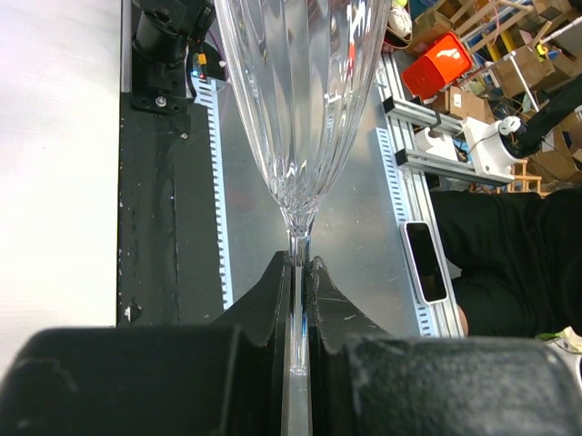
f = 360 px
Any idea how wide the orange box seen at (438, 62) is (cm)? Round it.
roughly 29 centimeters
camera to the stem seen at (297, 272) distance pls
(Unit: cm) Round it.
Estimated at 12 centimeters.
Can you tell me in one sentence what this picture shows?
A dark gripper holds a clear, fluted glass by its stem above a grey metal work surface, with a cluttered area of cardboard boxes and a red bin in the background.
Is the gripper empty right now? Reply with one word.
No
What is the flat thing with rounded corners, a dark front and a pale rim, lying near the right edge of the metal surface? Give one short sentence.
It looks like a smartphone.
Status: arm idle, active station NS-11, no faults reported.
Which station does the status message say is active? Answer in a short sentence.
The active station is NS-11.
